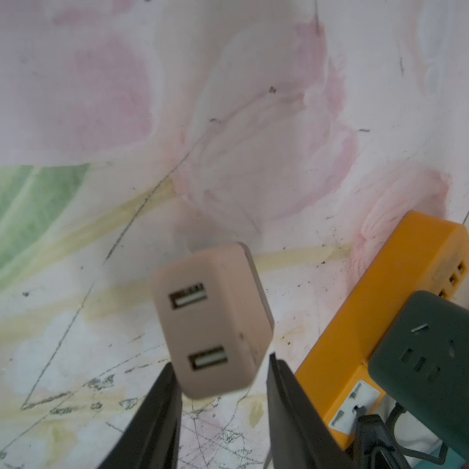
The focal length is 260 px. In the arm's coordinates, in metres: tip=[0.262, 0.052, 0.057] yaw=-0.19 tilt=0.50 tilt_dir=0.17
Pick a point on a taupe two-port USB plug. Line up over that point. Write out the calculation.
Taupe two-port USB plug: pixel (208, 294)
Spot straight below the gripper: (187, 312)
Offset right in the image ≈ -0.009 m (measured parallel to the ground, though from here the point appears right of the landing spot)
Offset up in the image ≈ 0.038 m
Image right, in the arm's axes = (cos(yaw), sin(yaw)) = (cos(-0.19), sin(-0.19)) = (0.982, -0.189)
Image up, in the arm's axes = (-sin(yaw), cos(yaw)) = (0.189, 0.982)
Move = offset right · image right + offset up · image up = -0.009 · (0.982, -0.189) + 0.038 · (0.189, 0.982) = (-0.002, 0.039) m
Goal = tip + move = (0.262, 0.052) + (-0.002, 0.039) = (0.260, 0.091) m
Length of the move = √((-0.002)² + 0.039²) = 0.039 m
Lined up to begin with (within 0.02 m)? 0.039 ≥ 0.02, so no
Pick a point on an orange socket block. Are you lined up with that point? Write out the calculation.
Orange socket block: pixel (425, 258)
Spot straight below the gripper: (187, 312)
Offset right in the image ≈ 0.146 m
Offset up in the image ≈ 0.011 m
Image right, in the arm's axes = (cos(yaw), sin(yaw)) = (cos(-0.19), sin(-0.19)) = (0.982, -0.189)
Image up, in the arm's axes = (-sin(yaw), cos(yaw)) = (0.189, 0.982)
Move = offset right · image right + offset up · image up = 0.146 · (0.982, -0.189) + 0.011 · (0.189, 0.982) = (0.145, -0.017) m
Goal = tip + move = (0.262, 0.052) + (0.145, -0.017) = (0.407, 0.035) m
Length of the move = √(0.145² + (-0.017)²) = 0.146 m
Lined up (within 0.02 m)? 0.146 ≥ 0.02, so no
